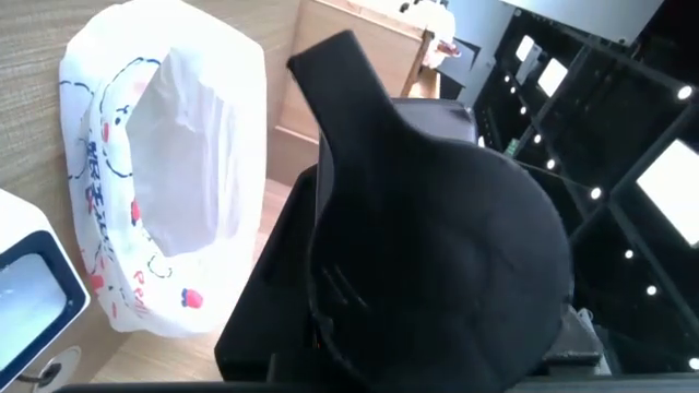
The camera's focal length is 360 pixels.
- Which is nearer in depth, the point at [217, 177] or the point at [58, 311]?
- The point at [58, 311] sits closer.
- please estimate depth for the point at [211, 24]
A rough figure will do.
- It's roughly 29cm from the lens.
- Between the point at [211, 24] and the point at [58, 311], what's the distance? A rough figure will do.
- About 25cm, straight-line.
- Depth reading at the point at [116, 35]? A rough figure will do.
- Looks like 26cm.
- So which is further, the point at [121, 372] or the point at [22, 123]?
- Farther: the point at [121, 372]
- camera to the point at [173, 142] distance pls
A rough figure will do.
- I'd estimate 43cm.
